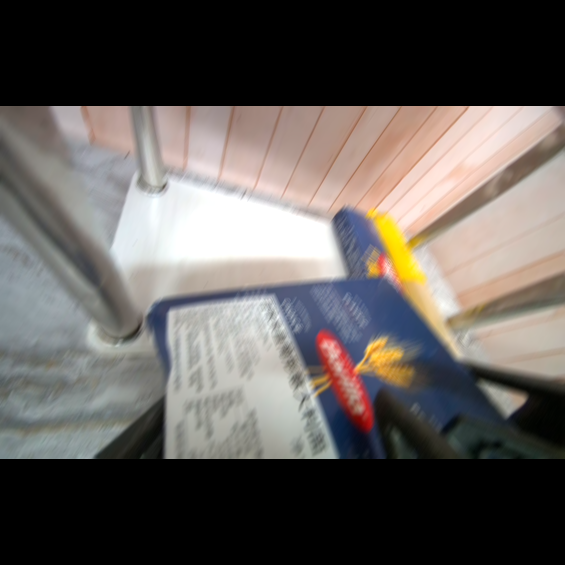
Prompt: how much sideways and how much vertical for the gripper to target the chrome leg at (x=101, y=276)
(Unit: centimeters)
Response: 7.8 centimeters left and 5.2 centimeters up, then it's aligned.

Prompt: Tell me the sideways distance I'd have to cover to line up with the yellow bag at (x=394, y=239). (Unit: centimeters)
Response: Estimate: 20.5 centimeters right.

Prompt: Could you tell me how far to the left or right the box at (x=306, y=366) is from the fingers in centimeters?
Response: Something like 1.4 centimeters right.

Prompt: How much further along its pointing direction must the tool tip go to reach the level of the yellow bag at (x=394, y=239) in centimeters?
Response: 28.3 centimeters.

